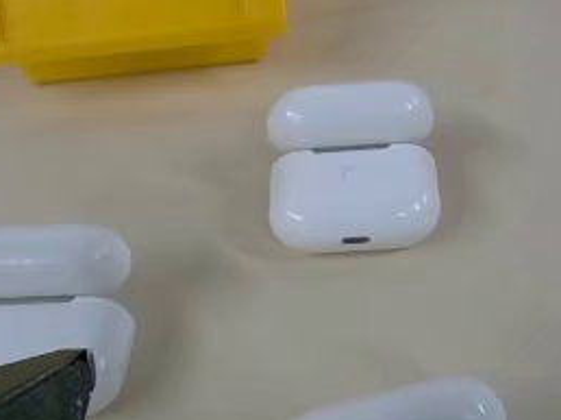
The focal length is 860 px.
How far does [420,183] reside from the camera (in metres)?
0.26

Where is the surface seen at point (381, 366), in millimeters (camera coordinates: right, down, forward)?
(27, 42, 228)

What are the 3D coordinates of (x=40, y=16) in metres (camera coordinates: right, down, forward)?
(-0.089, -0.071, 0.335)

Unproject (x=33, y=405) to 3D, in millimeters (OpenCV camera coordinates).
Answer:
(-24, 19, 82)

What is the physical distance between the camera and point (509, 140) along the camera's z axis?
0.978 feet

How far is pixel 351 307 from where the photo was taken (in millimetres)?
247

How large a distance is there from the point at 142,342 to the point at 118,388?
20mm

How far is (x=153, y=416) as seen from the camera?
0.736 ft

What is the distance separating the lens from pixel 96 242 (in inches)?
9.79

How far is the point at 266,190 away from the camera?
29.3cm

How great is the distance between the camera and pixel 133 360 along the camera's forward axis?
9.47 inches

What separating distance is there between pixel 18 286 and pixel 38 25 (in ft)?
0.42

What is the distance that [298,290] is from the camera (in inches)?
10.04

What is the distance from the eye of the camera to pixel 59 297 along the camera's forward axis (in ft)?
0.81
